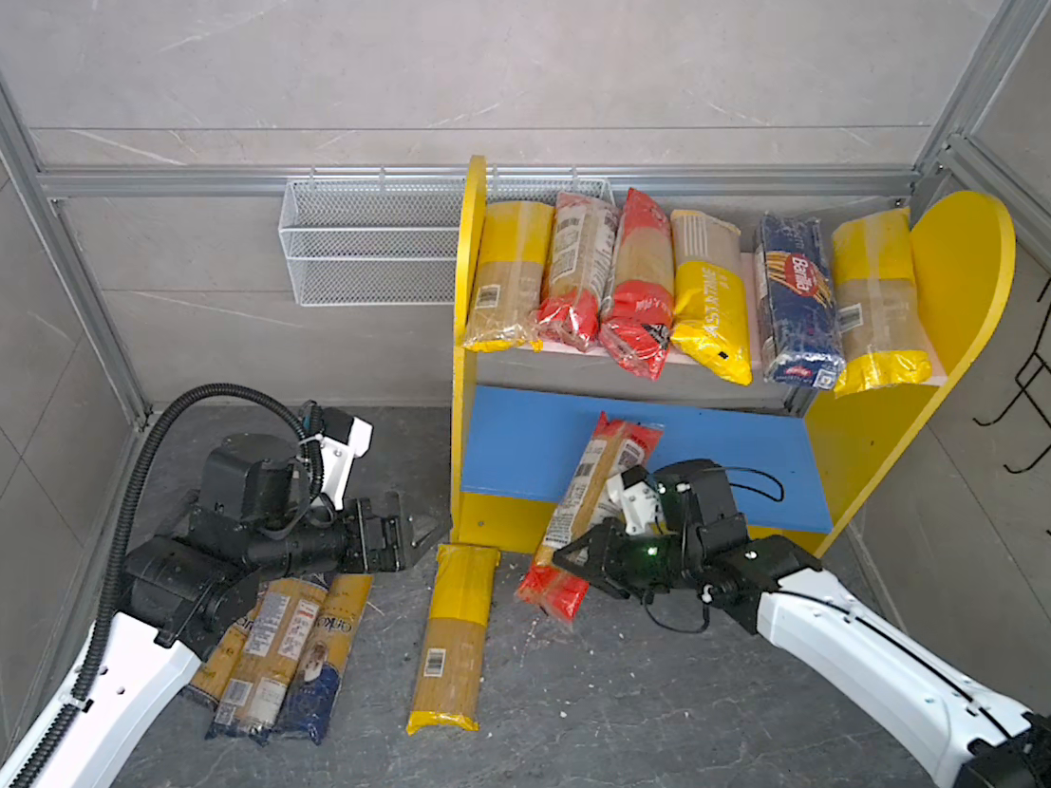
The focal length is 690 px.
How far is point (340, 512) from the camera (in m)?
0.60
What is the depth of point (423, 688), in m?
0.89
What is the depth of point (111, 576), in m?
0.46
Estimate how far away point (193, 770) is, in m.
0.84
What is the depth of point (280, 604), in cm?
93.7
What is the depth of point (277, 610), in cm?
93.0
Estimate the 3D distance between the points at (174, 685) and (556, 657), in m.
0.59
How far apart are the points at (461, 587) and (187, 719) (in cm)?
39.3
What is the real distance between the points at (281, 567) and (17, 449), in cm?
57.9
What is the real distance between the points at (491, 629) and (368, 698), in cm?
18.8
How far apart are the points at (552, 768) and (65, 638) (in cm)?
71.0
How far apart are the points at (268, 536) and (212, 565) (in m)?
0.07
